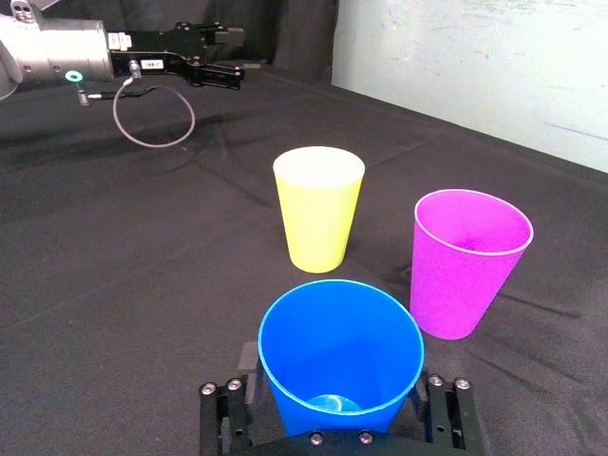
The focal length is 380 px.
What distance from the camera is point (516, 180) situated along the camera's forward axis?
1.363 feet

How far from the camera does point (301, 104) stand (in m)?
0.62

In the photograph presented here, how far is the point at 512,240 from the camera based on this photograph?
21.6 cm

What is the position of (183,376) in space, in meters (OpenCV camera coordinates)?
(-0.073, 0.084, 0.220)

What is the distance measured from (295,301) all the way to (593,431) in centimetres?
17.4

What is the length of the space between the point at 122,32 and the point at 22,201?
0.20 metres

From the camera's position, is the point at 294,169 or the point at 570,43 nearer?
the point at 294,169

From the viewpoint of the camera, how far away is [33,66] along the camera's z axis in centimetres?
34.0

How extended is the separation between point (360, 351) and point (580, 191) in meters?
0.36

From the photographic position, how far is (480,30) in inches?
28.64

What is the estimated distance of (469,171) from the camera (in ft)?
1.42

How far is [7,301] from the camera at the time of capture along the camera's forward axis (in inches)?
10.53

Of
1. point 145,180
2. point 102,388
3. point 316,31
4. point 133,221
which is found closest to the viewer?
point 102,388

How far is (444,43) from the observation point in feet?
2.60

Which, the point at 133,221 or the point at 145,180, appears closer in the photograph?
the point at 133,221

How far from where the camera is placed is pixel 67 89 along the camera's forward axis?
0.68 metres

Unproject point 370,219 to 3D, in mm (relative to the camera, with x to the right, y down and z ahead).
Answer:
(59, -13, 352)

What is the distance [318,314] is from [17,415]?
0.17 m

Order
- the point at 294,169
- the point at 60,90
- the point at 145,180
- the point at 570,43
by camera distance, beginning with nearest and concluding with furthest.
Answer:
the point at 294,169 → the point at 145,180 → the point at 570,43 → the point at 60,90

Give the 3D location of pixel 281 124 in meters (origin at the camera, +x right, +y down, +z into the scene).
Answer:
(-0.038, -0.160, 0.547)

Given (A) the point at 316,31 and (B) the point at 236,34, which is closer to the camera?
(B) the point at 236,34

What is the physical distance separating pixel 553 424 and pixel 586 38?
0.67 meters

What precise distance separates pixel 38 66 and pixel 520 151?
540 millimetres
